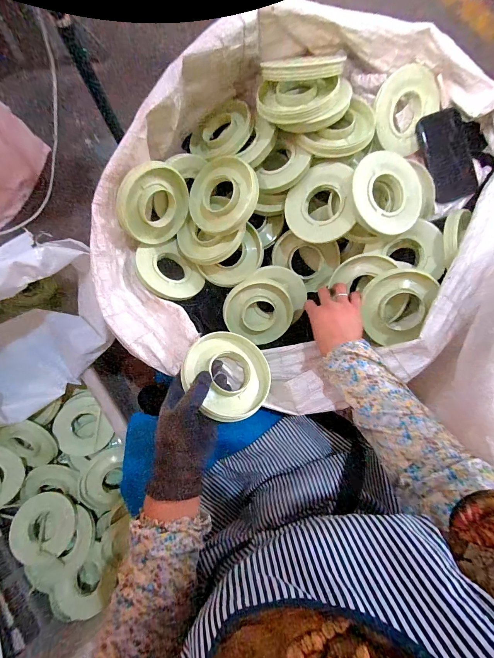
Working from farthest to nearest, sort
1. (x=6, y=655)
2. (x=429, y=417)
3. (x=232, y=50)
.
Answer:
(x=6, y=655)
(x=232, y=50)
(x=429, y=417)

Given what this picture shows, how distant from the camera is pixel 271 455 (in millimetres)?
453

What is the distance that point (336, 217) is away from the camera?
1.619ft

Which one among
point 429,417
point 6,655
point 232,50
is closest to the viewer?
point 429,417

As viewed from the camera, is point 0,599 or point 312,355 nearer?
point 312,355

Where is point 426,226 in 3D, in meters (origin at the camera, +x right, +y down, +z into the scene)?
(0.311, -0.177, 0.506)

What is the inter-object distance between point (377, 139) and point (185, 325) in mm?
477

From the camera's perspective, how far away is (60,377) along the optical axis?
2.115ft

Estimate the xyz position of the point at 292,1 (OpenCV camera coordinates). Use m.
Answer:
(0.067, -0.480, 0.428)

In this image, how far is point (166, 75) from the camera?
411 millimetres

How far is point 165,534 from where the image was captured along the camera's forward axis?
12.27 inches

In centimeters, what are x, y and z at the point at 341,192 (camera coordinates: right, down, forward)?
(16.0, -23.1, 49.4)

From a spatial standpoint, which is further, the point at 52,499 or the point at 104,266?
the point at 52,499

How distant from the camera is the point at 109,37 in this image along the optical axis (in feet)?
2.400

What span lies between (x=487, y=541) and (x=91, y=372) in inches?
26.16

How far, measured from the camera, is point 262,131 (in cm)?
51.4

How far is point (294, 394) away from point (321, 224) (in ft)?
0.945

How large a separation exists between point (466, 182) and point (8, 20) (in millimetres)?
1712

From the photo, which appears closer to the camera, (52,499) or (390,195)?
(390,195)

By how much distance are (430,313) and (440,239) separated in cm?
14.4

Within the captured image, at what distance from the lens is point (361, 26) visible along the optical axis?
45.1cm

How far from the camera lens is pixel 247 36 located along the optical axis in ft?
1.471

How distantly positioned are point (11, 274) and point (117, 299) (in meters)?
0.170
